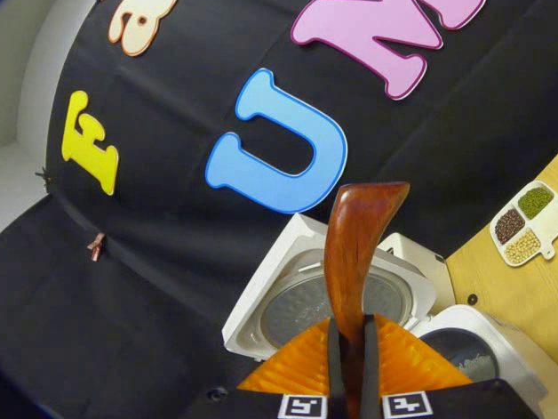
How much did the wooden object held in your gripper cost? I can't tell its price from the photo.
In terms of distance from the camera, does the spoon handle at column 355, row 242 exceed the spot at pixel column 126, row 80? no
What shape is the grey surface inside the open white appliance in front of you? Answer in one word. Round
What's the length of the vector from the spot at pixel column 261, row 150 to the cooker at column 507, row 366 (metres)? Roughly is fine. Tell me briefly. Roughly 0.63m in a straight line.
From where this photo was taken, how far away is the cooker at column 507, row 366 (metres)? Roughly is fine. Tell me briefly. 0.17m from the camera.
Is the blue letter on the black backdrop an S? No, the blue letter is a U.
